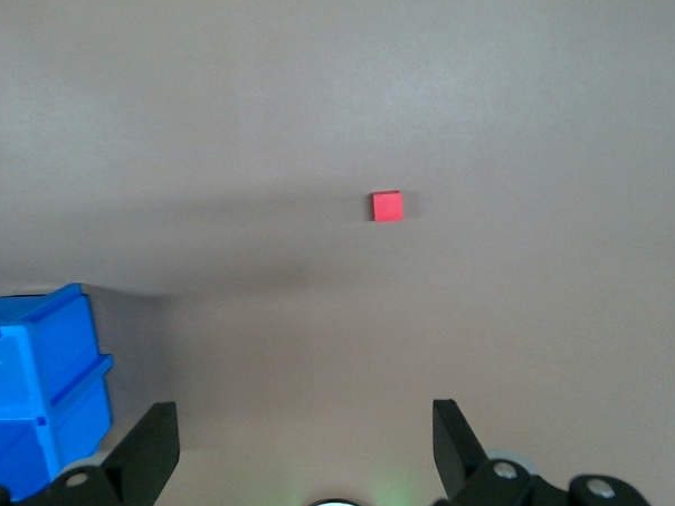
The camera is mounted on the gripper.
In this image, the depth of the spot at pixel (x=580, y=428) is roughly 665 millimetres.
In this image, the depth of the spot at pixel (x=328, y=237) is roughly 601 millimetres.
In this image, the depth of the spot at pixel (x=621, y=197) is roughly 573 millimetres.
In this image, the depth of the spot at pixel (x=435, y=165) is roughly 571 millimetres.
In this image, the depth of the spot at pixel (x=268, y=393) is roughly 668 millimetres.
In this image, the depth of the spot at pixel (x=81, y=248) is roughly 618 millimetres.
